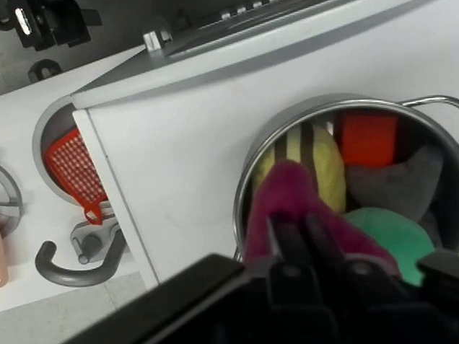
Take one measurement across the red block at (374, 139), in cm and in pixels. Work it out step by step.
Real size ≈ 3.1 cm
Endpoints: (338, 138), (396, 140)
Size in pixels = √((396 − 338)² + (140 − 138)²) = 58 px
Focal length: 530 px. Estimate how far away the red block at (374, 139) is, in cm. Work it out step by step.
Depth = focal length × real size / size in pixels = 530 × 3.1 / 58 = 28.3 cm
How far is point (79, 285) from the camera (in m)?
0.609
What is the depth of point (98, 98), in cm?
29.1
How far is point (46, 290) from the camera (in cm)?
79.1
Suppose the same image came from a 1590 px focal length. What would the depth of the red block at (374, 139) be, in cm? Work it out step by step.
Depth = focal length × real size / size in pixels = 1590 × 3.1 / 58 = 85.0 cm
